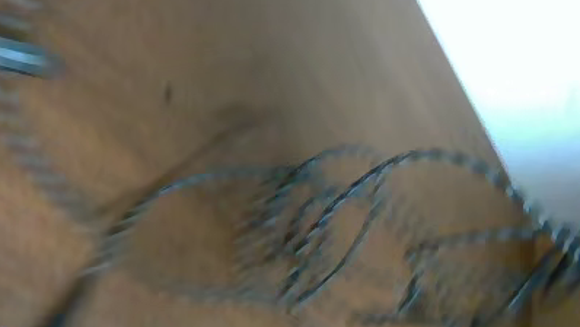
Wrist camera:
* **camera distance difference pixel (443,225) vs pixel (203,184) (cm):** 32.9
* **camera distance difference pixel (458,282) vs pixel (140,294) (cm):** 40.3
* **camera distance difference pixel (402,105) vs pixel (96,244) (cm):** 33.4
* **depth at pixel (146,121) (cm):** 29.1
